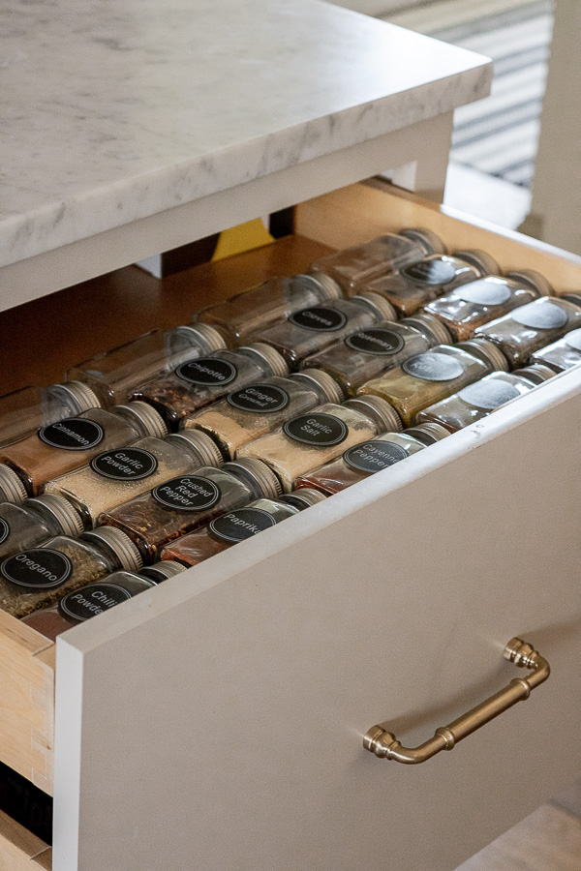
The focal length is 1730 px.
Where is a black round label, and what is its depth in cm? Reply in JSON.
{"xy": [92, 600], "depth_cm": 91.6}
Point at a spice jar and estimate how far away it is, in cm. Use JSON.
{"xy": [191, 502], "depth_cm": 99.4}
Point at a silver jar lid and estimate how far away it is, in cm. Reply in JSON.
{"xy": [117, 546], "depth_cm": 97.0}
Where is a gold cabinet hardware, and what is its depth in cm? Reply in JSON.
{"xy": [472, 717], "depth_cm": 100.2}
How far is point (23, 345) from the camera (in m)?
1.237
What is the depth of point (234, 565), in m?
0.852
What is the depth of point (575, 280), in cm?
122.7
